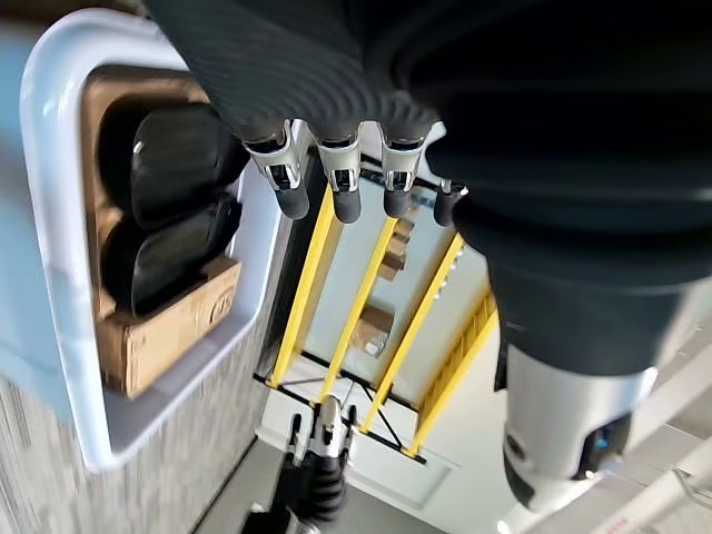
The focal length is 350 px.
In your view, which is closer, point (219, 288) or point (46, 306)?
point (46, 306)

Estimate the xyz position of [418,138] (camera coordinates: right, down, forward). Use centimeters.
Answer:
(1.9, -5.3, 12.4)

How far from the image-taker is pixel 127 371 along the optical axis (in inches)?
18.62

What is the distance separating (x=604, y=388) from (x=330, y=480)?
0.917 feet

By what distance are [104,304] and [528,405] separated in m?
0.50

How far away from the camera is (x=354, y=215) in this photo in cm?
19.7

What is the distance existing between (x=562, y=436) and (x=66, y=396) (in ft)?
1.37

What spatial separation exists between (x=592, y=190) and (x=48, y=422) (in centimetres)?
112.2

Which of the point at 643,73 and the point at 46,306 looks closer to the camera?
the point at 643,73

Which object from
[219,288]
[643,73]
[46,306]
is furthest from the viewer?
[219,288]

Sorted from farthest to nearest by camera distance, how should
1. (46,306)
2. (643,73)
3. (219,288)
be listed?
(219,288), (46,306), (643,73)

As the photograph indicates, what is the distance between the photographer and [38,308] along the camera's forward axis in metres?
0.28

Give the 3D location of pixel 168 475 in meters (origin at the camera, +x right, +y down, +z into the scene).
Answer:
(-0.836, 0.802, 1.498)

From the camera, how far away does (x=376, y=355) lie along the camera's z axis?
5.722 ft

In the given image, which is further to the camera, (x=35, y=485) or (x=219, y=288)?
(x=35, y=485)

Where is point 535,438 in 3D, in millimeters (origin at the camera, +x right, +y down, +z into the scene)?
(35, 31, 72)

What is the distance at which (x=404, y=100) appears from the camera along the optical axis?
8.1 cm

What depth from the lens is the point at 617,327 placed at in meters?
0.06

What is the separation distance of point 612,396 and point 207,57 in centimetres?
10.4

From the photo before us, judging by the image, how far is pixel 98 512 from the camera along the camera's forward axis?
1.15 meters

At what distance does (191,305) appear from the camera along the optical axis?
555 millimetres

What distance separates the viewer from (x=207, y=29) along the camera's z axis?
6.7cm

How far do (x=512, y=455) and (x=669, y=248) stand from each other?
0.180 feet
